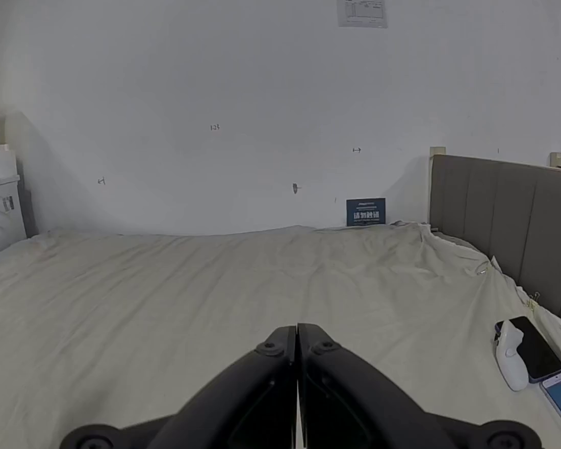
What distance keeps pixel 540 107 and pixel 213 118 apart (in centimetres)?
165.9

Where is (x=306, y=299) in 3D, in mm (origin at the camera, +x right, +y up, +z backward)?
(59, -174, -659)

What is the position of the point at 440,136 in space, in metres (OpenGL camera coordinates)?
(0.710, 0.383, -1.120)

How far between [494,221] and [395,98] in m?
0.72

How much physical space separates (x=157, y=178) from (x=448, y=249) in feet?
3.99

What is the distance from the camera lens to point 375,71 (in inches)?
42.16

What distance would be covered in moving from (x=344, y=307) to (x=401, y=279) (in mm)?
186

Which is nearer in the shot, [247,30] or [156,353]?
[156,353]

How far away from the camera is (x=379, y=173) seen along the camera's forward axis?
1.19 meters

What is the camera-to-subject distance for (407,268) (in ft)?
2.41

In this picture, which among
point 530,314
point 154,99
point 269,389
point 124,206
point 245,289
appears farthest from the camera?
point 124,206

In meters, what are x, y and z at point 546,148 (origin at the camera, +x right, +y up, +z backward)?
(1.413, 0.380, -1.064)

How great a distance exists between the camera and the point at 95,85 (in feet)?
3.82

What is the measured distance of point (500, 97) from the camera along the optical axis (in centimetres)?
103.3

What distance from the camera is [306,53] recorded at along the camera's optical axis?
107.4 centimetres

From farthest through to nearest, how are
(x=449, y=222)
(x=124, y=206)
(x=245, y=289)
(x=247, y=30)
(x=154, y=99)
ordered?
(x=124, y=206) → (x=154, y=99) → (x=247, y=30) → (x=449, y=222) → (x=245, y=289)

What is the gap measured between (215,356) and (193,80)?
111.5 cm

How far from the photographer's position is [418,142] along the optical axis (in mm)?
1136

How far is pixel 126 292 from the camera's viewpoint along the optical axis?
0.71 meters

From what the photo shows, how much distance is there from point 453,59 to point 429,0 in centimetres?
31.1

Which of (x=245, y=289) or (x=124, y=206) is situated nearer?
(x=245, y=289)

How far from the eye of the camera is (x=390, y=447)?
0.150 feet

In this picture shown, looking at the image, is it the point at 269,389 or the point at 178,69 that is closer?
the point at 269,389
